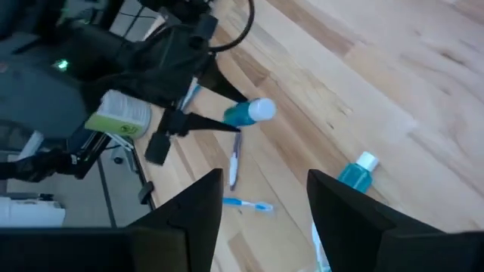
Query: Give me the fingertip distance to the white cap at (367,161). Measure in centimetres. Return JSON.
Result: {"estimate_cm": 26.1}
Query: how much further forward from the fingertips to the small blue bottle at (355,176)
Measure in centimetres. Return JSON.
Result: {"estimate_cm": 19.1}
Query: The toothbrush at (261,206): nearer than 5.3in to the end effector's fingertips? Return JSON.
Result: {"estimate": false}
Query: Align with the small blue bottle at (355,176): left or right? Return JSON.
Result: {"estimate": "right"}
